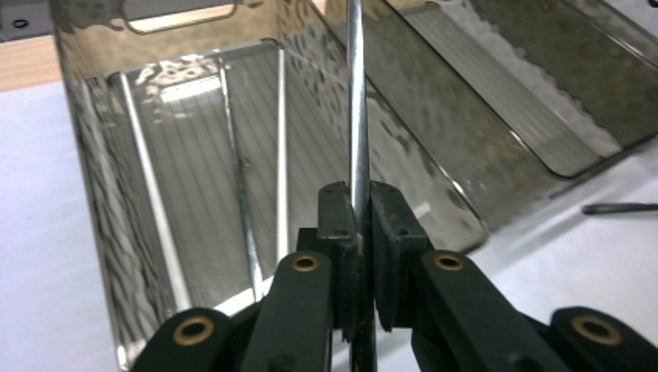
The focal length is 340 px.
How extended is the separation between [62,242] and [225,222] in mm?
96

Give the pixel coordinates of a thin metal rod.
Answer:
(356,93)

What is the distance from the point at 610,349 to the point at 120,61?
1.090 ft

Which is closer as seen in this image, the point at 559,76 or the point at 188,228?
the point at 188,228

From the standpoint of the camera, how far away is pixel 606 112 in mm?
272

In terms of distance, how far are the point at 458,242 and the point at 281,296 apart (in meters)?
0.13

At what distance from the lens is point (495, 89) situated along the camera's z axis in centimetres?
32.1

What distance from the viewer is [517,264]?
22.9 cm

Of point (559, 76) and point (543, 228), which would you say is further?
point (559, 76)

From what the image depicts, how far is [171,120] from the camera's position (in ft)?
0.84

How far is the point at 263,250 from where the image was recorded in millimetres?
212

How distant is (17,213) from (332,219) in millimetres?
230

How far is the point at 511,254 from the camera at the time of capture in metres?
0.23

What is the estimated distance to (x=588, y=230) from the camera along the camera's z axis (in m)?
0.25

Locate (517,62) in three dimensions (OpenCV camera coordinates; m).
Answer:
(0.184, -0.121, 0.325)

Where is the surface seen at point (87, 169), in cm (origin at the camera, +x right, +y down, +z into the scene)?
(-10.7, -0.8, 14.8)

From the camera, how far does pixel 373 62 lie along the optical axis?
0.28 m

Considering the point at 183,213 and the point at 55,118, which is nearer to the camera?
the point at 183,213
